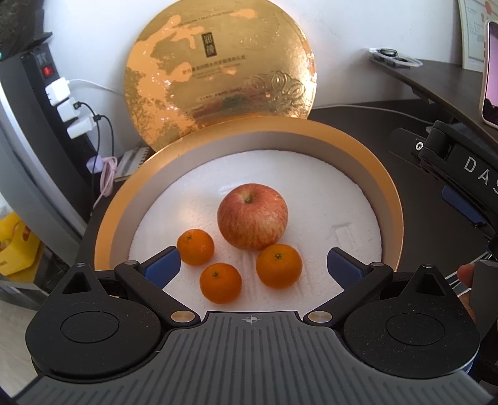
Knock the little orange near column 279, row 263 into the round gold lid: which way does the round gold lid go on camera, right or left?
Left.
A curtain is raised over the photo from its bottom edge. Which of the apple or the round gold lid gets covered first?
The apple.
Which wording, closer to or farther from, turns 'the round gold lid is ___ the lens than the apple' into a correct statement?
Farther from.
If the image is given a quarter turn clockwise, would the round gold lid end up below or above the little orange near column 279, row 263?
Above.
